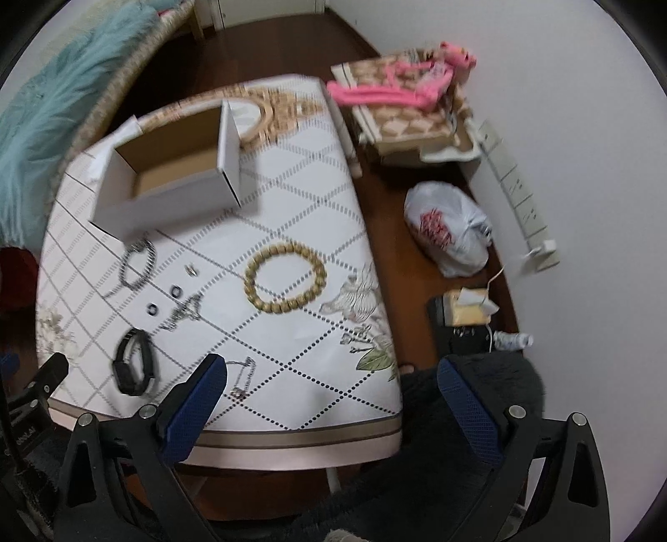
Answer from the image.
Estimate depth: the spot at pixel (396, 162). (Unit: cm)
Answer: 65.5 cm
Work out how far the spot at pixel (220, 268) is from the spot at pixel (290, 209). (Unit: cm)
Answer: 9.6 cm
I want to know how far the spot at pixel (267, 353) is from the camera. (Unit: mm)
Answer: 230 mm
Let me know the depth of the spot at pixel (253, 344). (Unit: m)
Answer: 0.231 m
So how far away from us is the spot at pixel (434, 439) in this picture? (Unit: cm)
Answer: 19.3 cm
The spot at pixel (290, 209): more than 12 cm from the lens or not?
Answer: yes
